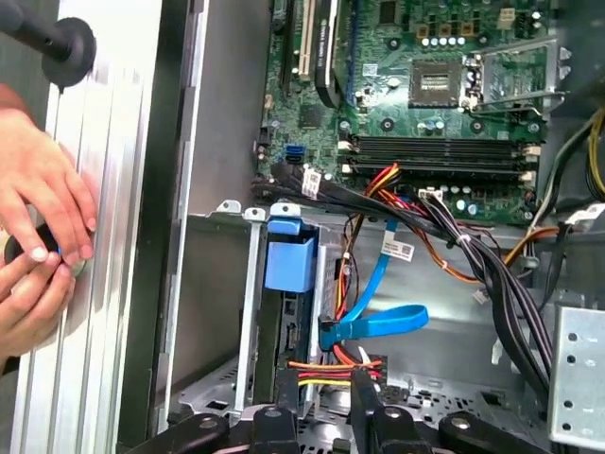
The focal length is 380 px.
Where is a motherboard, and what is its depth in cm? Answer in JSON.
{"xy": [436, 87], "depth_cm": 32.4}
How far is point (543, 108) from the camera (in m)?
0.296
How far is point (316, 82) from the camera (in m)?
0.284
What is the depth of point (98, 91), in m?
0.439
